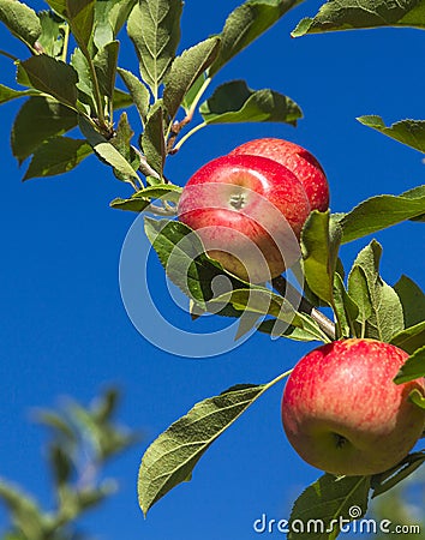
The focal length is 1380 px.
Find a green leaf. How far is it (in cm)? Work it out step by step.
Position in the image: (189, 442)
Edge pixels: (138, 493), (267, 385)
Size in pixels = √((267 - 138)² + (493 - 385)²) = 168 px
True size ≈ 8.8 cm
Depth = focal length × true size / size in pixels = 1380 × 8.8 / 168 = 72.3 cm
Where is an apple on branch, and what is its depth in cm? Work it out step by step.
Position in the image: (246, 214)
Edge pixels: (202, 167), (293, 263)
Size in pixels = √((293 - 202)² + (263 - 167)²) = 132 px
True size ≈ 7.1 cm
Depth = focal length × true size / size in pixels = 1380 × 7.1 / 132 = 74.2 cm
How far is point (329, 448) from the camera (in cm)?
70.3
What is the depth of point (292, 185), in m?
0.75
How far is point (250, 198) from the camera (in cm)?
74.6
